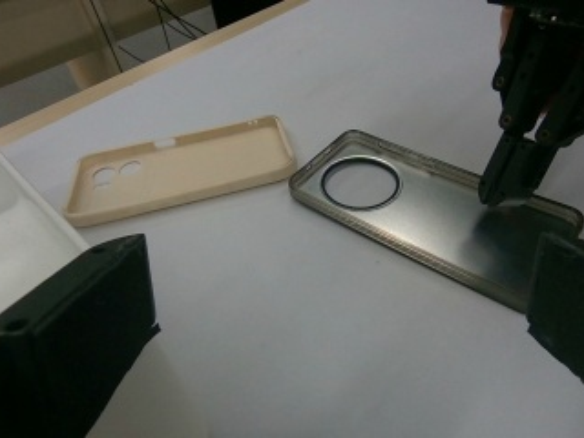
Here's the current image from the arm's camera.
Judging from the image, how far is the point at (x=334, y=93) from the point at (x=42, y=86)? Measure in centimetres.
Approximately 237.7 cm.
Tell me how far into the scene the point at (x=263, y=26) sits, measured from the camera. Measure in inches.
The camera is 21.1 in from the point at (x=263, y=26).
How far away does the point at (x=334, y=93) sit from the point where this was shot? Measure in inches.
I'd estimate 15.0 in.
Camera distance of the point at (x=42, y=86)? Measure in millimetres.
About 2205 mm.
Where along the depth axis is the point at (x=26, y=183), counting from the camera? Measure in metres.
Roughly 0.163 m from the viewpoint.
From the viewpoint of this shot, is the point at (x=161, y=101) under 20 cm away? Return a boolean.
False
